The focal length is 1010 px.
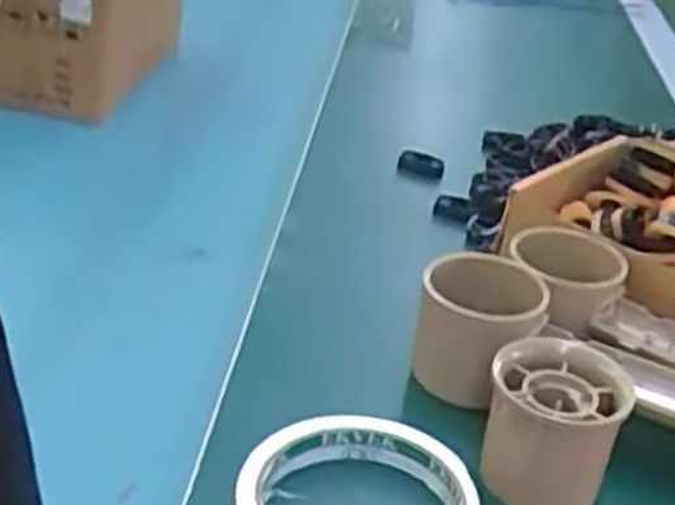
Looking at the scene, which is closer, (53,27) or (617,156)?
(617,156)

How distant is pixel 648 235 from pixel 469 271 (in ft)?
0.47

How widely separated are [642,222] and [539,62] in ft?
1.96

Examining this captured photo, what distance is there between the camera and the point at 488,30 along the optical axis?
1.19 metres

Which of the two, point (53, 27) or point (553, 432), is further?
point (53, 27)

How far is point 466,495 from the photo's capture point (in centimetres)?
39.3

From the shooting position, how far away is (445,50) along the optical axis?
1.29m

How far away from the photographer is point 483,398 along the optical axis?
449mm

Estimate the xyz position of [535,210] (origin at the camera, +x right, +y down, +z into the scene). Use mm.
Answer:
(104, -22, 529)

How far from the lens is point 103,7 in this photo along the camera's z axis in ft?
6.66

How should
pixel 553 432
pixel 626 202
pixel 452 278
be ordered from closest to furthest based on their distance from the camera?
pixel 553 432
pixel 452 278
pixel 626 202

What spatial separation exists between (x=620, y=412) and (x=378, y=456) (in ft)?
0.33

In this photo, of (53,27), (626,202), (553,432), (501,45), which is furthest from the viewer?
(53,27)

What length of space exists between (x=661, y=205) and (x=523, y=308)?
0.16 m

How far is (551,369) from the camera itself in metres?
0.41

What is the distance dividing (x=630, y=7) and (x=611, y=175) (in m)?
0.53

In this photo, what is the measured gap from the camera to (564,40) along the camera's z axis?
1.06 meters

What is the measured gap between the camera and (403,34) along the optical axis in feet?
3.19

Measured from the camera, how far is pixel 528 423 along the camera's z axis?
389 millimetres

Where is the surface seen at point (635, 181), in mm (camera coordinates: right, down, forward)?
(178, -43, 595)

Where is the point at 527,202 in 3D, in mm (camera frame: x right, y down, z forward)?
(101, -26, 532)

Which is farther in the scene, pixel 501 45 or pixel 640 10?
pixel 501 45

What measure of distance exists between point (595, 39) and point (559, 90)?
117mm
